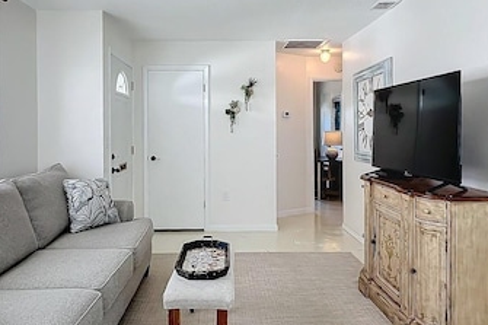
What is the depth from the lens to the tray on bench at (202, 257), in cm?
253.7
